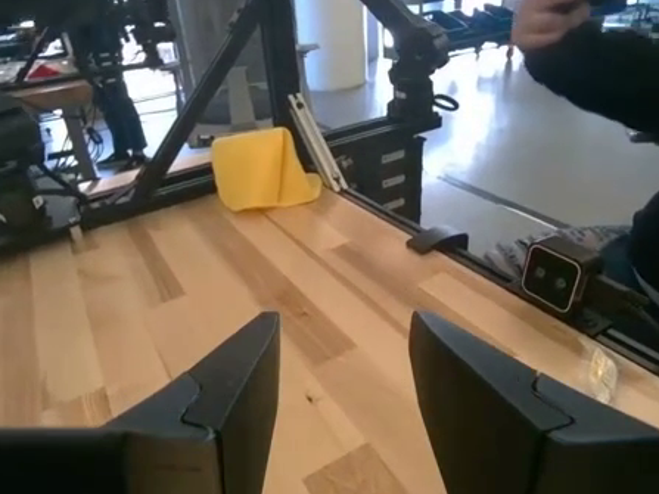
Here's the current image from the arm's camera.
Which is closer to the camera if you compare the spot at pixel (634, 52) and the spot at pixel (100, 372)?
The spot at pixel (100, 372)

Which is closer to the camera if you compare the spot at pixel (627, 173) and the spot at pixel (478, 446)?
The spot at pixel (478, 446)

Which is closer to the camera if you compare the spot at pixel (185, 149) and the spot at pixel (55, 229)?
The spot at pixel (55, 229)

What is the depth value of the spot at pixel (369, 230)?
About 52.4 centimeters

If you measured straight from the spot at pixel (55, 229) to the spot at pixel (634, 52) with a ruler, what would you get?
About 67.4 centimeters

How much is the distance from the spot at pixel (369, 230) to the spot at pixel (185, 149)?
About 30.0 centimeters

